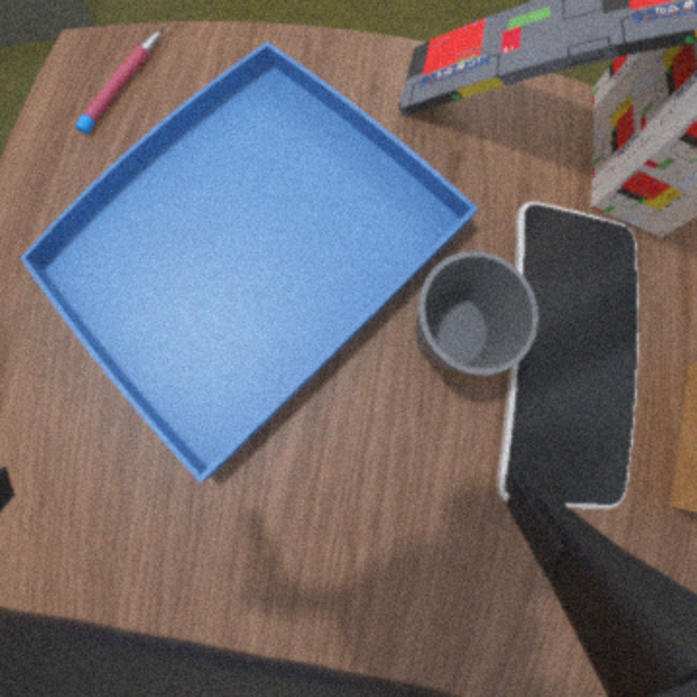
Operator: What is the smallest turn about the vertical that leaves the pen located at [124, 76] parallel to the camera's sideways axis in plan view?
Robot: approximately 63°
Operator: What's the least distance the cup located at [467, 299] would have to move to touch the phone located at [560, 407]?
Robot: approximately 1.4 centimeters
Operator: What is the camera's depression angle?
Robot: approximately 81°
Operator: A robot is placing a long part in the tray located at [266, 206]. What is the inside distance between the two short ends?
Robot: approximately 17.8 centimeters
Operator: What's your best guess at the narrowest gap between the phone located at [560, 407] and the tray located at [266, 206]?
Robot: approximately 2.7 centimeters
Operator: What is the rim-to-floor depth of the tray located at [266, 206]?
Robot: approximately 1.7 centimeters
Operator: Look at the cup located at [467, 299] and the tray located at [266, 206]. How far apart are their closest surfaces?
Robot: approximately 1.2 centimeters
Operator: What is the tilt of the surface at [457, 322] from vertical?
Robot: approximately 90°
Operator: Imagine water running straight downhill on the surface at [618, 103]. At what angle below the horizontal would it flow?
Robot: approximately 90°
